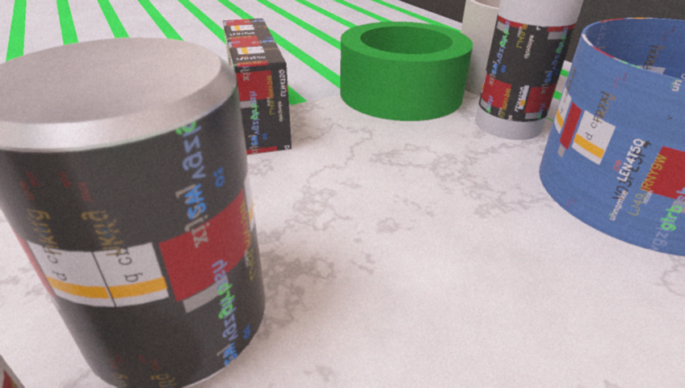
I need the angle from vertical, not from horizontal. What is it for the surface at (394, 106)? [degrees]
0
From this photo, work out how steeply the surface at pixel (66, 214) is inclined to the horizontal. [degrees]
90
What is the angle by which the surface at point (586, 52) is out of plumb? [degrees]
0
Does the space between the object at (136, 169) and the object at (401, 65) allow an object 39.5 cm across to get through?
No
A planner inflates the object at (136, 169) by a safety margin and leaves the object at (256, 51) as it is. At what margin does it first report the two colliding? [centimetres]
9.9
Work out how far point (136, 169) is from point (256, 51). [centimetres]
19.9
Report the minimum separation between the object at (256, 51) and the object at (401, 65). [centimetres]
5.8
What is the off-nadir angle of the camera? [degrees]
54
